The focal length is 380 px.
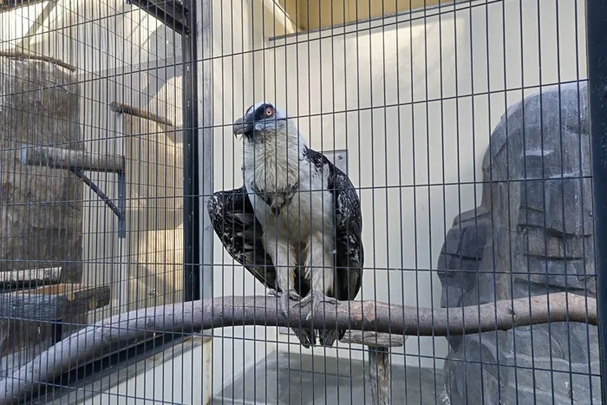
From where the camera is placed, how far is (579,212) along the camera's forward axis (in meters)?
2.34

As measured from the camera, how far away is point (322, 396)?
133 inches

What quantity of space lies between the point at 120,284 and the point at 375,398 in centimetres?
191

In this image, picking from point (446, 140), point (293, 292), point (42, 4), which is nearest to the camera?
point (293, 292)

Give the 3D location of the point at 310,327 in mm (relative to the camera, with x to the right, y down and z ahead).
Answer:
(32, 609, 1830)

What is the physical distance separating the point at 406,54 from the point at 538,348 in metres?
2.77

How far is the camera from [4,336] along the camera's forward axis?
2348 millimetres

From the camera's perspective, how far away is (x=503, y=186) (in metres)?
2.75

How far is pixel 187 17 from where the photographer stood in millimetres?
3158

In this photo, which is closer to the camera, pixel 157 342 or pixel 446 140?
pixel 157 342

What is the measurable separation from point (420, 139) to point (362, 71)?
98cm

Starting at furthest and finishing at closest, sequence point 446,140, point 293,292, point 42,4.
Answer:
point 446,140 > point 42,4 > point 293,292

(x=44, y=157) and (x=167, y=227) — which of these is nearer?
(x=44, y=157)

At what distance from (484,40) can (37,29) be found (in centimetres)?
373

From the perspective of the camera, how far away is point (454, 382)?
3.20m

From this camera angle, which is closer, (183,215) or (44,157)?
(44,157)

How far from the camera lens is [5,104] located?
247cm

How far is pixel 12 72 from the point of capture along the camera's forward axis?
251 centimetres

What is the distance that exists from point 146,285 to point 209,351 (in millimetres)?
812

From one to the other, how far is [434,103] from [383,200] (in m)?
1.02

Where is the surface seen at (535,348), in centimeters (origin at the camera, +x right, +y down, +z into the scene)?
(155, 97, 251)

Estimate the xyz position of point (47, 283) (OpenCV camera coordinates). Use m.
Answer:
(-1.58, 0.50, 2.31)

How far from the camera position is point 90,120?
2816 mm
